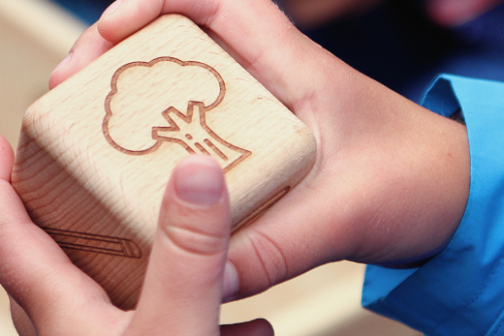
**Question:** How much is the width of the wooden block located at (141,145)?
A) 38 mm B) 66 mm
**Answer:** B) 66 mm

